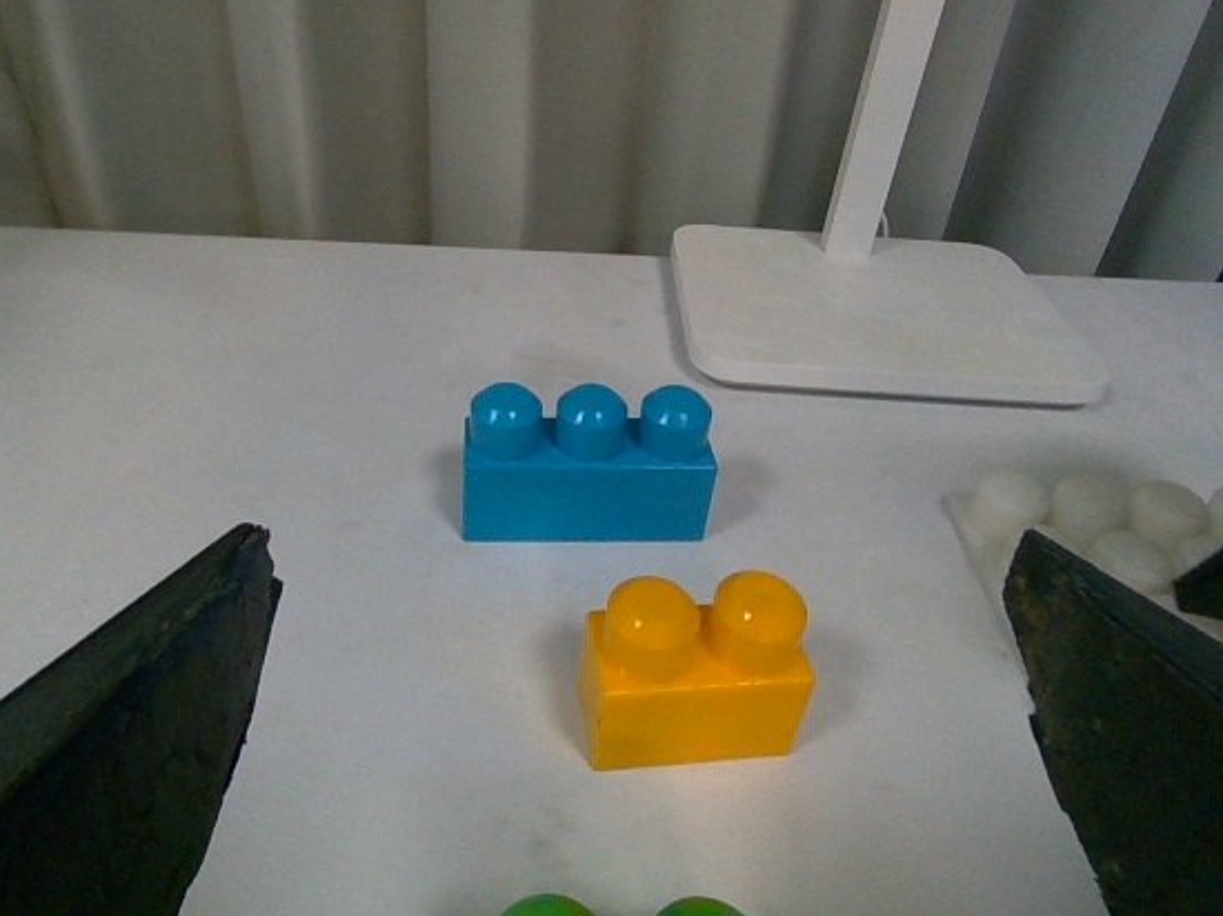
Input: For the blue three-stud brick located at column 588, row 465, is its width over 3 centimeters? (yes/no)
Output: yes
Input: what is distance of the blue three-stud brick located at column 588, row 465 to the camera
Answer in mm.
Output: 333 millimeters
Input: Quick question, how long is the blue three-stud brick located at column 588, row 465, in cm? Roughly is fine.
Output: 10 centimeters
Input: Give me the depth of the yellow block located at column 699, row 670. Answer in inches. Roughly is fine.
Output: 10 inches
